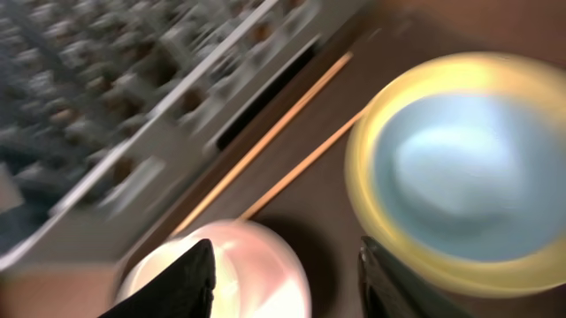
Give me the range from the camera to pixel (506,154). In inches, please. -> roughly 9.1 in
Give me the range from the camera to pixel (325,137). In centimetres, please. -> roughly 27.4 cm
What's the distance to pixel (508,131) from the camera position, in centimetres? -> roughly 23.4 cm
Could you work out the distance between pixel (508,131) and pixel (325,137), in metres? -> roughly 0.149 m
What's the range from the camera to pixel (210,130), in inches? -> roughly 10.0 in
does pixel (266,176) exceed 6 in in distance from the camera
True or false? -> true
